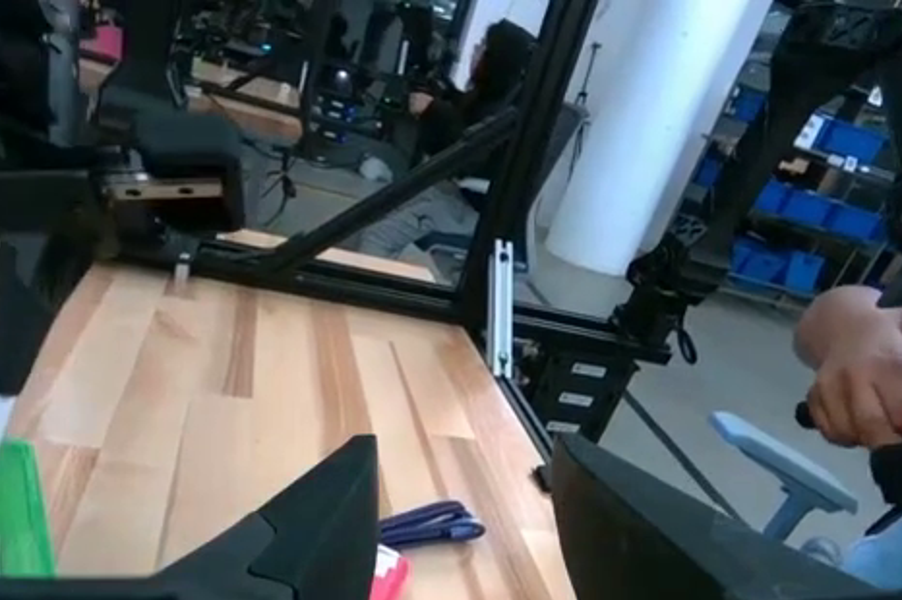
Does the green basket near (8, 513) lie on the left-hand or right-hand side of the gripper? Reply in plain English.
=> Relative to the gripper, the green basket near (8, 513) is on the left.
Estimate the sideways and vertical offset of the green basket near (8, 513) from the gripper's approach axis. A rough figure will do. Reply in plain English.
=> To line the gripper up with the green basket near (8, 513) in its own frame, it should move 19cm left and 10cm down.
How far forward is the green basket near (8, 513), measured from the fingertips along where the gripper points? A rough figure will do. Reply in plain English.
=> Counting only the direction the gripper points, the green basket near (8, 513) is ahead of the jaw tips by 13cm.
